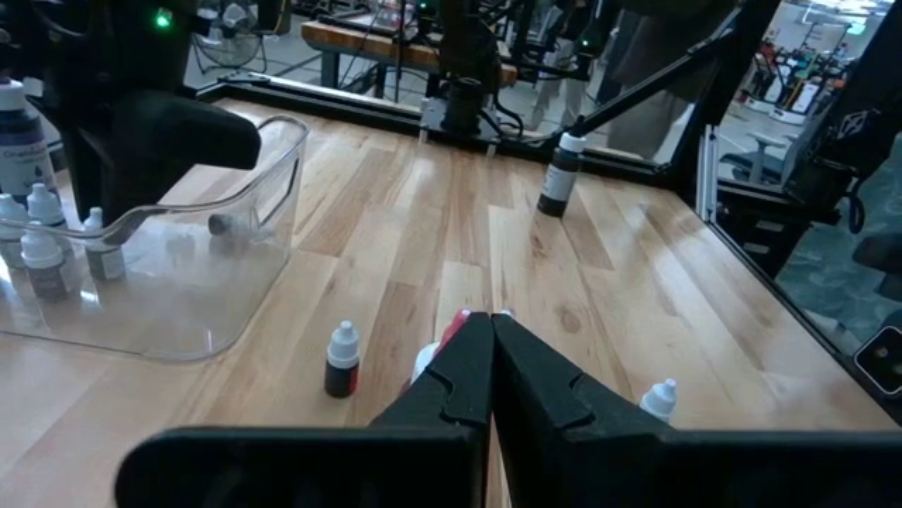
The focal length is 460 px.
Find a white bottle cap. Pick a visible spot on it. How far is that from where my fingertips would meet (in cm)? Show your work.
Where the fingertips would meet: pixel (497, 338), depth ≈ 11.0 cm
White bottle cap: pixel (343, 354), depth ≈ 25.5 cm
Ahead = object depth - fingertip depth = 25.5 - 11.0 = 14.5 cm
Right of the fingertips ≈ -7.3 cm
Down from the fingertips ≈ 3.5 cm
Total distance = sqrt(ahead^2 + right^2 + down^2) = sqrt(14.5^2 + (-7.3)^2 + 3.5^2) = 16.6 cm
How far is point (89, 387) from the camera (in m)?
0.24
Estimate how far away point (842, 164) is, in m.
0.72
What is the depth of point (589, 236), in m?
0.53
